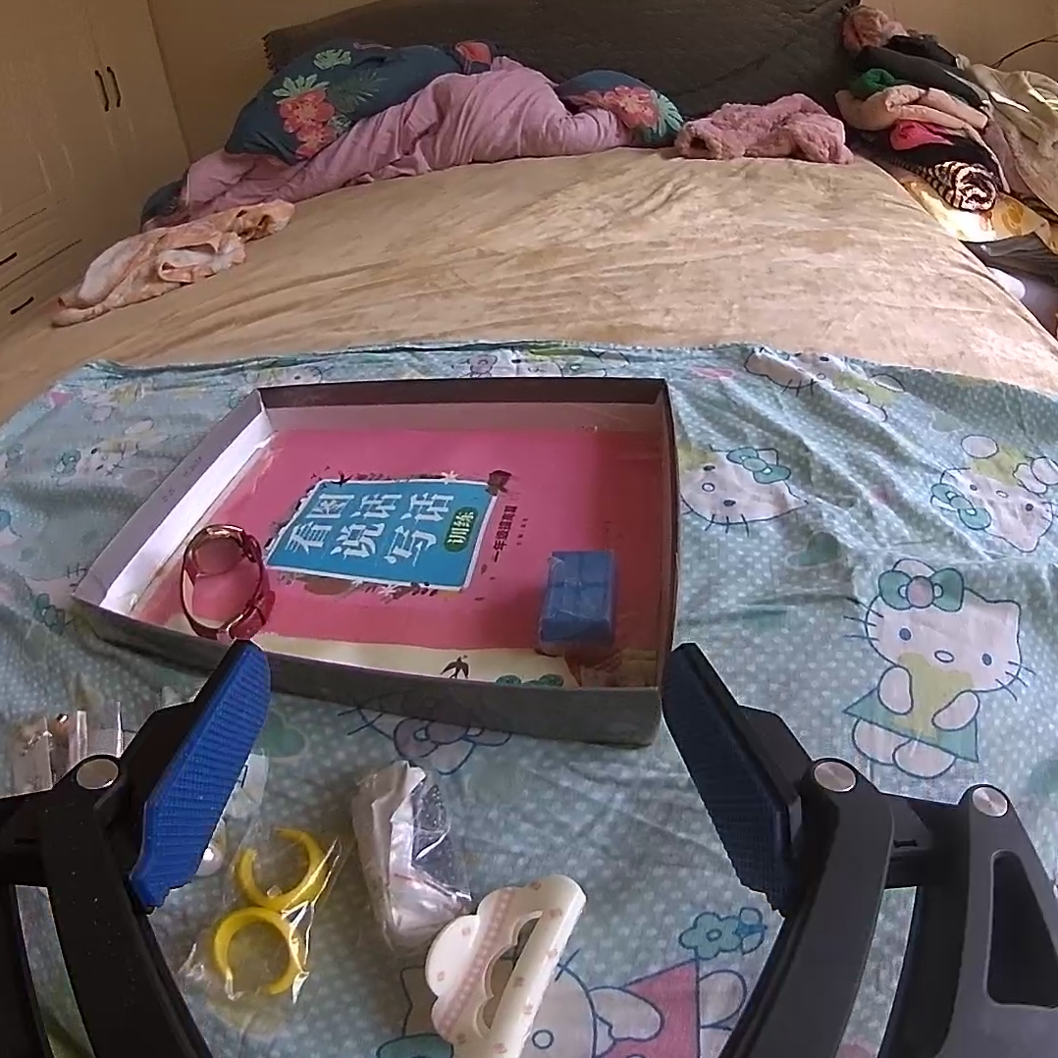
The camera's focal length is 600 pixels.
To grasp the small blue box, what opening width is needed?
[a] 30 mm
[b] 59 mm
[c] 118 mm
[a]
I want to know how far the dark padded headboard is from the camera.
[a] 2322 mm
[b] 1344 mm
[b]
